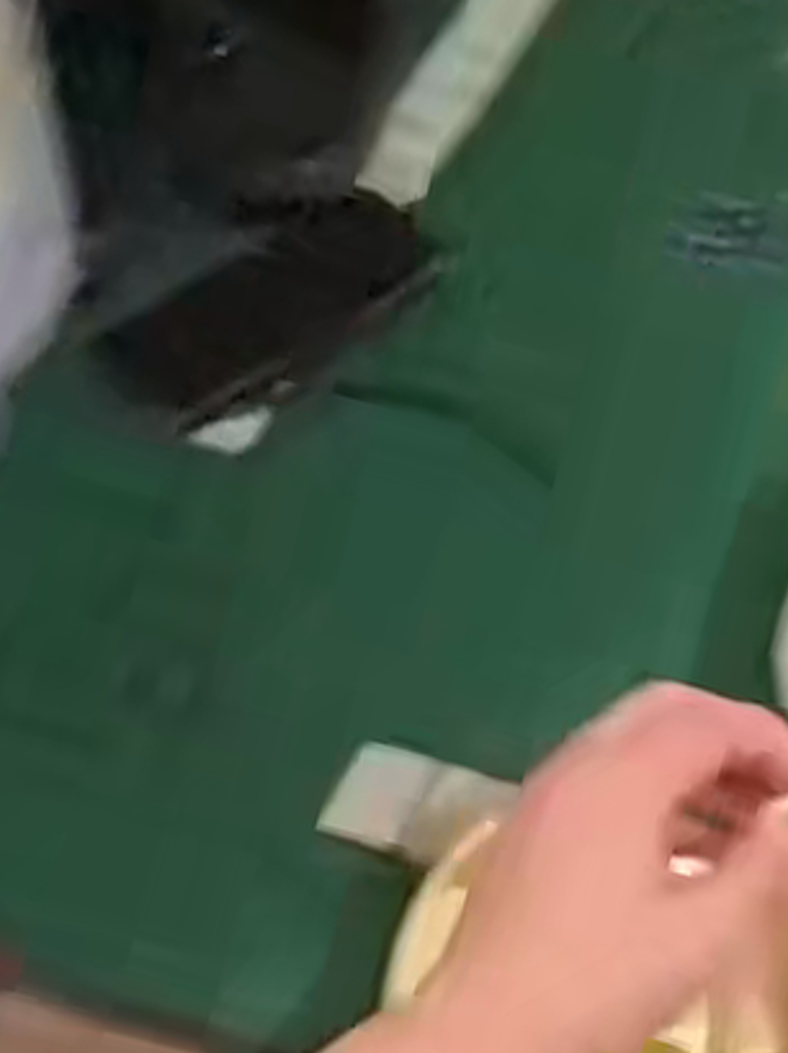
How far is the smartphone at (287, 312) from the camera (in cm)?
76.2
